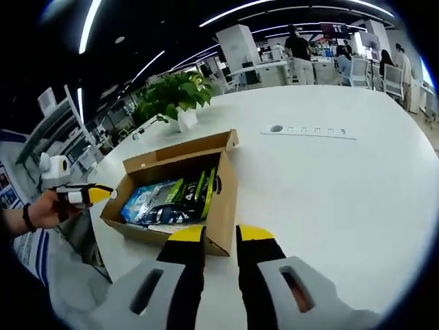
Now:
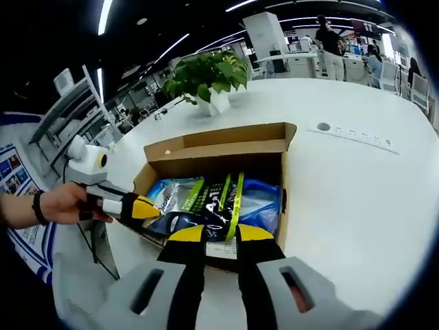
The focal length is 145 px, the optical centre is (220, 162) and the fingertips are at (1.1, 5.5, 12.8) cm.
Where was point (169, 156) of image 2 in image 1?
[144, 167]
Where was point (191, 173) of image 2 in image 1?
[161, 179]
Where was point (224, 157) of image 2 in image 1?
[182, 161]
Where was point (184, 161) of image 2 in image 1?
[155, 169]
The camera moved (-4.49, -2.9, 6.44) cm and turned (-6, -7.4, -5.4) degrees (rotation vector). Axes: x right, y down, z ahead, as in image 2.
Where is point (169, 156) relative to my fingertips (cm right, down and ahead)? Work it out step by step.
In image 1: (144, 167)
Lens distortion: small
Without the rotation = (144, 167) rotated by (6, 7.4, 5.4) degrees = (167, 146)
Parallax in y = 146 − 156 = -10 px
Pixels from centre = 146 − 162 = -16 px
Depth = (focal length × move down − pixels from centre × move ahead) ÷ parallax = (145 × (-2.9) − (-16) × 6.44) ÷ (-10) = (-420.5 − (-103.04)) ÷ (-10) = -317.46 ÷ (-10) = 31.7 cm
Right of the camera ≈ -11.6 cm
Down from the camera ≈ -1.4 cm
From the fingertips = (right, down, depth) − fingertips = (-11.6, -1.4, 31.7) − (1.1, 5.5, 12.8) = (-12.7, -6.9, 18.9) cm
Would closing now pinch that exact spot? no
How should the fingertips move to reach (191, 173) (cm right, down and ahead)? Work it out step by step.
In image 1: (161, 179)
Lens distortion: small
Without the rotation = (161, 179) rotated by (6, 7.4, 5.4) degrees = (182, 159)
Parallax in y = 159 − 173 = -14 px
Pixels from centre = 159 − 162 = -3 px
Depth = (focal length × move down − pixels from centre × move ahead) ÷ parallax = (145 × (-2.9) − (-3) × 6.44) ÷ (-14) = (-420.5 − (-19.32)) ÷ (-14) = -401.18 ÷ (-14) = 28.7 cm
Right of the camera = (x − centre x) × depth ÷ focal length = (191 − 220) × 28.7 ÷ 145 = -5.7 cm
Down from the camera = (y − centre y) × depth ÷ focal length = (173 − 162) × 28.7 ÷ 145 = 2.2 cm
From the fingertips = (right, down, depth) − fingertips = (-5.7, 2.2, 28.7) − (1.1, 5.5, 12.8) = (-6.8, -3.3, 15.9) cm
Would closing now pinch that exact spot? no
